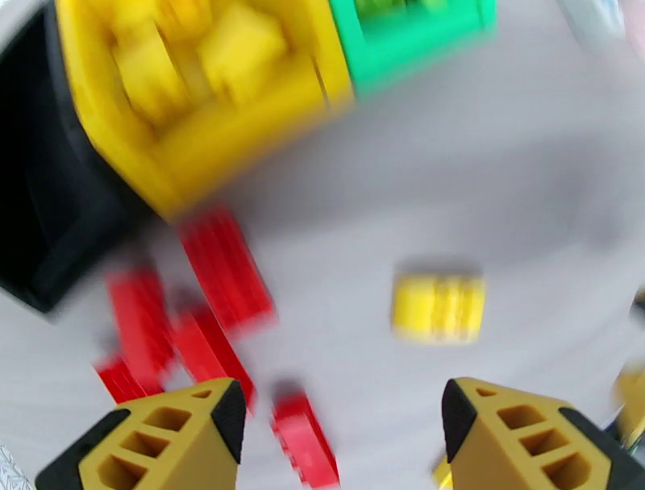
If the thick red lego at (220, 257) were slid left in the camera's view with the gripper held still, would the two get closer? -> no
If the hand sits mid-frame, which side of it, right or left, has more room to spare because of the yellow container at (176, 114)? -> right
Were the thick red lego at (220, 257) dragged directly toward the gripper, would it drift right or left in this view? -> right
